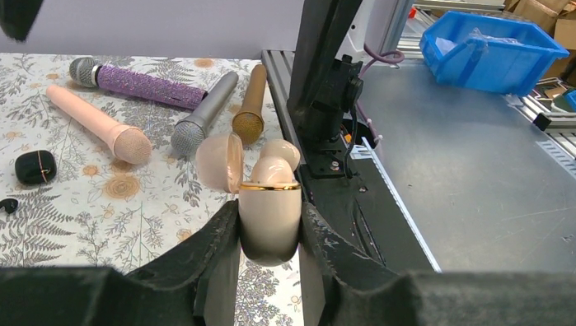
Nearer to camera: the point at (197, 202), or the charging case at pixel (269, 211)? The charging case at pixel (269, 211).
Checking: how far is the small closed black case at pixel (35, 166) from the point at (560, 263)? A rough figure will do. 68 cm.
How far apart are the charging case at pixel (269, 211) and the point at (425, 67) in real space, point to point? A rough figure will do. 85 cm.
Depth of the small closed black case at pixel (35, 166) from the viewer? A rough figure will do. 43 cm.
